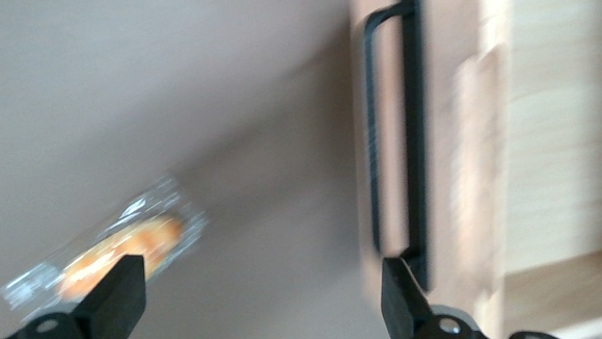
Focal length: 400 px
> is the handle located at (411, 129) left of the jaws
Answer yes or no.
no
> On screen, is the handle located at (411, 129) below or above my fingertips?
above
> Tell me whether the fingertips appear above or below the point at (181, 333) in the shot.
above
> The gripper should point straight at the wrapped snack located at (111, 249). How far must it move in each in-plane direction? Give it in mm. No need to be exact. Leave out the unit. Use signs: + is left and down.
177, 134
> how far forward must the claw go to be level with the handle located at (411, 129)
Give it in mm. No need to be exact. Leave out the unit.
99
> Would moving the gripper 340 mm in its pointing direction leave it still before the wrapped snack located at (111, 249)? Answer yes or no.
no
